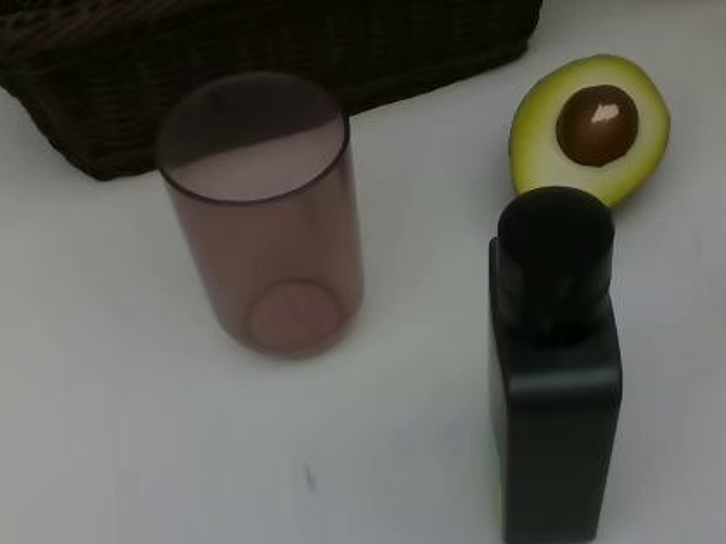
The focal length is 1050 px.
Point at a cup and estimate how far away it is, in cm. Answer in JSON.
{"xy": [261, 215], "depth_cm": 34.7}
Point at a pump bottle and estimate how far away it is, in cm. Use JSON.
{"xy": [554, 370], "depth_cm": 29.4}
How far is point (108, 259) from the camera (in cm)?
46.9
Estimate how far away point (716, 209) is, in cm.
48.2
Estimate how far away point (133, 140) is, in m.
0.480
